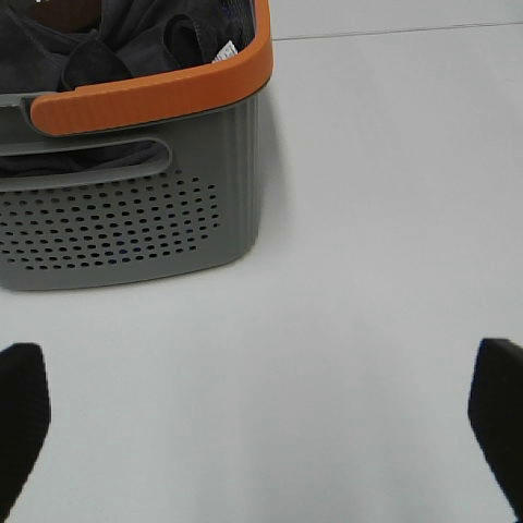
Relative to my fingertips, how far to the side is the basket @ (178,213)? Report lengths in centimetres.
left: 5.5 cm
